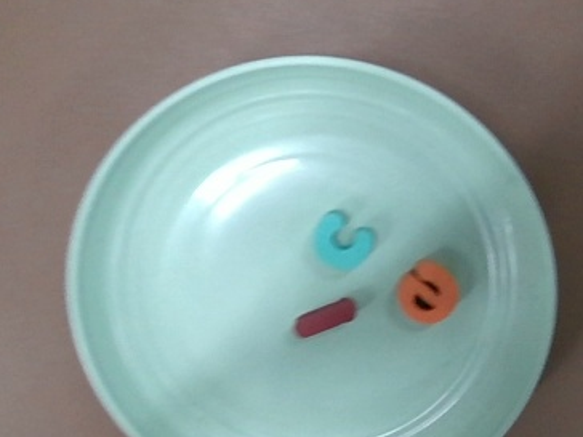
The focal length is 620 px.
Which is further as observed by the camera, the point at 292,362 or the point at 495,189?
the point at 292,362

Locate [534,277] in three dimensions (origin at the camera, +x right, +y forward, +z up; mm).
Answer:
(97, 241, -24)

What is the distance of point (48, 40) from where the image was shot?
0.265m

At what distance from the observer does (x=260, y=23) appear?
254 millimetres

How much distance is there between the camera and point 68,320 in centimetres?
29.0

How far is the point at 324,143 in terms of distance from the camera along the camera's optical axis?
24.9 centimetres

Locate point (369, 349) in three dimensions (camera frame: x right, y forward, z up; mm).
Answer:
(34, 266, -57)

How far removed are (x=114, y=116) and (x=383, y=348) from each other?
5.92 inches

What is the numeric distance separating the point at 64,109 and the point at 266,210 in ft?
0.311

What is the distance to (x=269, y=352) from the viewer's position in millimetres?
271

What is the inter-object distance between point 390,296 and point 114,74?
0.481ft

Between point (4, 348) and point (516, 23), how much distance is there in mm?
267

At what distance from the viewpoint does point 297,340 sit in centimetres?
26.9

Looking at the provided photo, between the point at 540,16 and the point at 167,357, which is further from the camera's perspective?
the point at 167,357

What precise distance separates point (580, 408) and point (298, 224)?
0.154 meters

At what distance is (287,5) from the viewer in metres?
0.252

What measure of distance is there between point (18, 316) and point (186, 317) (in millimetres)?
82

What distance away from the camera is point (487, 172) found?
0.234 metres

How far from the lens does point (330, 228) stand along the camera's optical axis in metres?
0.253

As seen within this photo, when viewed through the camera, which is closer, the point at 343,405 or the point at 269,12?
the point at 269,12

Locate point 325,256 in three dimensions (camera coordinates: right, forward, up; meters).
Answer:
(0.014, 0.256, -0.016)
